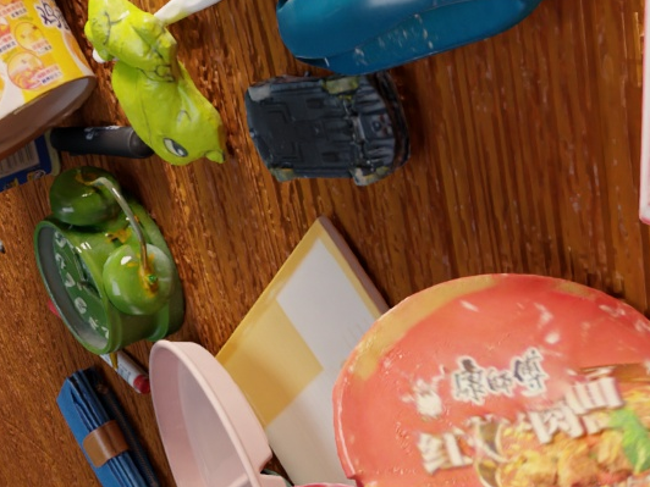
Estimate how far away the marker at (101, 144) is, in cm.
73.5
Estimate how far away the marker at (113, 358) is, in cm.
91.2
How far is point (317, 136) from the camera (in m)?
0.497
